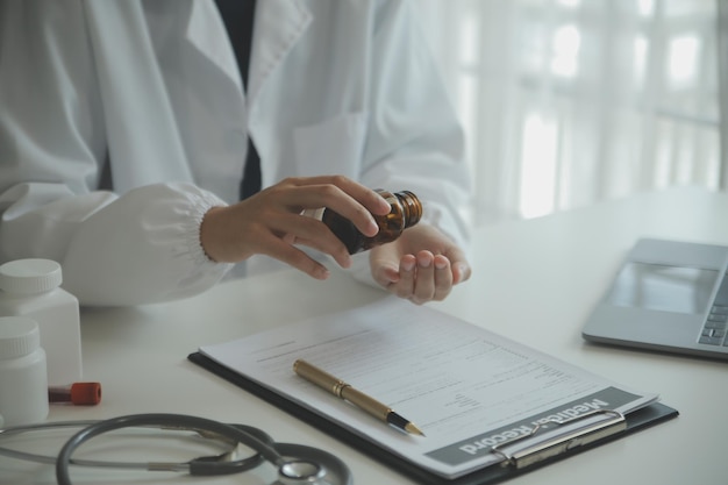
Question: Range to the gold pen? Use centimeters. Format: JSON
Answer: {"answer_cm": 108.9}

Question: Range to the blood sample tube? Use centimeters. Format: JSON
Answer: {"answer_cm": 110.3}

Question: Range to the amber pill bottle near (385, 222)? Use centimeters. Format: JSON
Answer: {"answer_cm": 118.2}

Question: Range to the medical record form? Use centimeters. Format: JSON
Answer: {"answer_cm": 112.9}

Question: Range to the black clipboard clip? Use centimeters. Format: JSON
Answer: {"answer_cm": 103.7}

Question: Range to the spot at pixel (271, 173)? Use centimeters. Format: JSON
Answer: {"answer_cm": 162.6}

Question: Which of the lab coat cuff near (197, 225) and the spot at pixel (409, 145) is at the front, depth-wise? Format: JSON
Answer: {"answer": "lab coat cuff near (197, 225)"}

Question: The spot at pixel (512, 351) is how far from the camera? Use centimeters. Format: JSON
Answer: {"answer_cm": 119.4}

